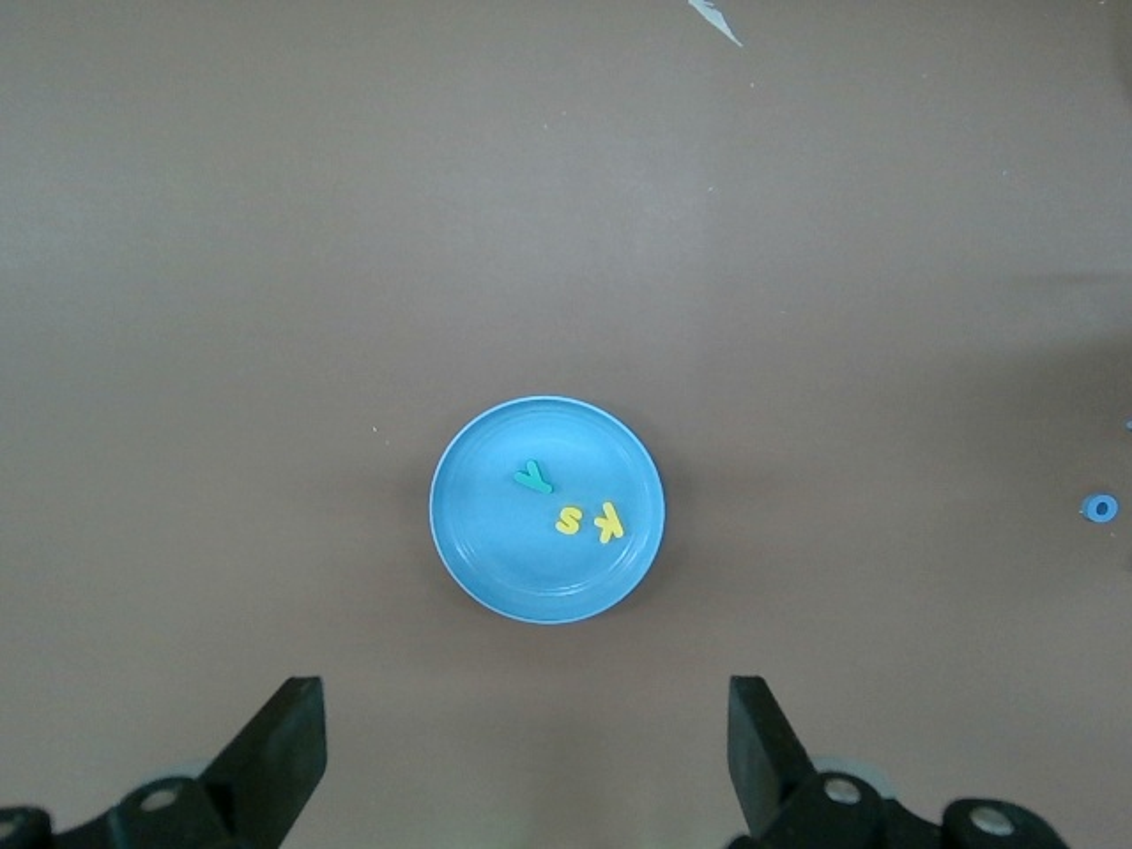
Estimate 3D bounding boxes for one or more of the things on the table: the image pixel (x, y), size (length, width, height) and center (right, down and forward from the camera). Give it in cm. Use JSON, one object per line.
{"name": "blue plate", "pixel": [545, 510], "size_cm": [19.3, 19.2, 1.9], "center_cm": [-1.6, 7.4, 59.2]}

